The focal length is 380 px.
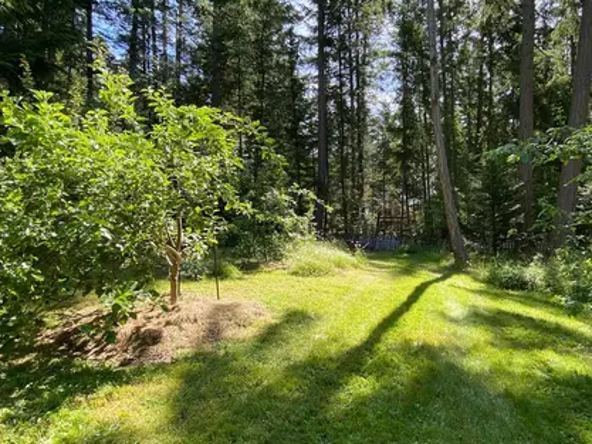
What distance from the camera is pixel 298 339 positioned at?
3.92 meters

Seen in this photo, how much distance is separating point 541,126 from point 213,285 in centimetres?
1482

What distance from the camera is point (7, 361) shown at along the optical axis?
11.4 ft

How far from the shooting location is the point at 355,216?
22.4 metres

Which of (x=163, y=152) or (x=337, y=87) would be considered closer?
(x=163, y=152)

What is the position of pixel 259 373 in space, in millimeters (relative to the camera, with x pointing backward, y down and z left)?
(-3174, 1263, 292)

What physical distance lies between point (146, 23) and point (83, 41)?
17.3ft

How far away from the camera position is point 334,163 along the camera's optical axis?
24300mm

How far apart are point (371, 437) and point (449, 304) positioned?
140 inches

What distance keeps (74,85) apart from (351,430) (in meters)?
12.2

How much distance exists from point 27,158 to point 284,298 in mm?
3269

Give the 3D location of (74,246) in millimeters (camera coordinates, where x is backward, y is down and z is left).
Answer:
(-3132, 194, 1687)

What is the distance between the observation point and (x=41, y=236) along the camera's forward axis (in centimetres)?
302

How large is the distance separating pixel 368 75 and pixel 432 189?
948 centimetres

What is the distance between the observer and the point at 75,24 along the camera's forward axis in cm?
1189

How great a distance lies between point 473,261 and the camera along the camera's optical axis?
31.6ft

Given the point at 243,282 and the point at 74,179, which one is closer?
the point at 74,179

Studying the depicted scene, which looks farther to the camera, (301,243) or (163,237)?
(301,243)

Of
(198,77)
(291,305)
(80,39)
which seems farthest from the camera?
(198,77)

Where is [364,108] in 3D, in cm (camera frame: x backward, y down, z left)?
(-2064, -610, -377)

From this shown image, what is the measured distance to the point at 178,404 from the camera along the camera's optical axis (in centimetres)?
275

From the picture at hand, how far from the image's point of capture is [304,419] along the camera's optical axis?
2.56 meters

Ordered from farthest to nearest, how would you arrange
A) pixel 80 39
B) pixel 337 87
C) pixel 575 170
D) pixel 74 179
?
pixel 337 87 → pixel 80 39 → pixel 575 170 → pixel 74 179
